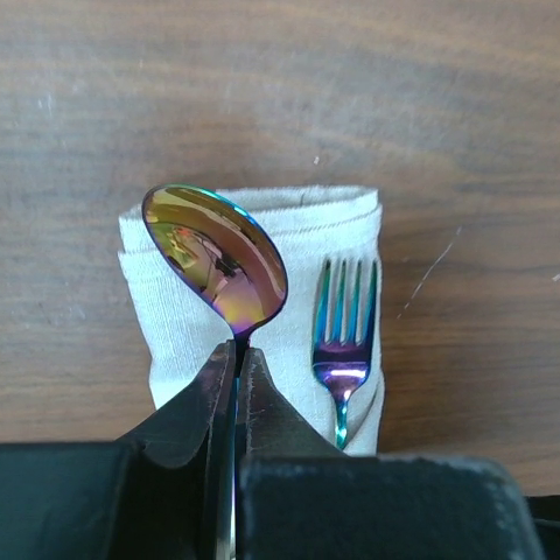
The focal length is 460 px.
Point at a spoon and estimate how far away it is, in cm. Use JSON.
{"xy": [209, 239], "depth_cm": 12.7}
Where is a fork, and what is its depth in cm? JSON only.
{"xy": [342, 358], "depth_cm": 17.2}
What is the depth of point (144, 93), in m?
0.160
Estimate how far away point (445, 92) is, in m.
0.170
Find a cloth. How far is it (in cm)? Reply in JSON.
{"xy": [319, 222], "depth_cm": 16.4}
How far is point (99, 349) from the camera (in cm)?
18.6
